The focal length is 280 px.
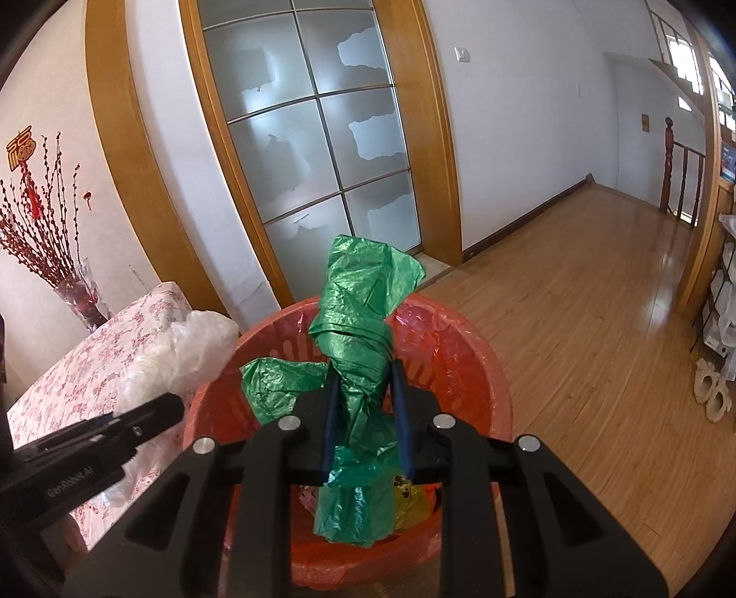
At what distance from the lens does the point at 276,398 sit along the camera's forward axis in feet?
0.39

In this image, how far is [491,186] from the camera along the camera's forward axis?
1511mm

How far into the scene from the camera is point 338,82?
1063 millimetres

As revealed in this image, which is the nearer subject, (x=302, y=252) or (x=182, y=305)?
(x=182, y=305)

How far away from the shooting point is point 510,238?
1.76m

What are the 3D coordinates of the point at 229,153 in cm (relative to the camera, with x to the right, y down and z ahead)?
(-44.3, -47.4, 74.8)

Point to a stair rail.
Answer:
(671, 169)

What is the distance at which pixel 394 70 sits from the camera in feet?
3.64

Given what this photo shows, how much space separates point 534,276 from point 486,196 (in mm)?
555

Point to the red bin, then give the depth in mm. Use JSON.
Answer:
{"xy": [460, 363], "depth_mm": 239}

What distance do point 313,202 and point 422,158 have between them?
2.066ft

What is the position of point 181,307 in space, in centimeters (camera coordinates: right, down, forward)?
(-33.8, 1.2, 43.7)

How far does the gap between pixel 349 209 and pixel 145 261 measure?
102.0cm

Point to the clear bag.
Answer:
(193,349)

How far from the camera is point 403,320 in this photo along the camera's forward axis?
29.3 centimetres

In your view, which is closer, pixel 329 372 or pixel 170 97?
pixel 329 372

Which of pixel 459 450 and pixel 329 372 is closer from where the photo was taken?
pixel 459 450

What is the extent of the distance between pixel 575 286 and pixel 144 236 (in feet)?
6.49

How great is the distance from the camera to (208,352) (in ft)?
0.46

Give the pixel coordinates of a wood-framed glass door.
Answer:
(313, 152)

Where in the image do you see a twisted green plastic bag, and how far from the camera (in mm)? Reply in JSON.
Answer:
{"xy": [359, 340], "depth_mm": 110}

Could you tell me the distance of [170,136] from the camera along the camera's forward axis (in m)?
0.62
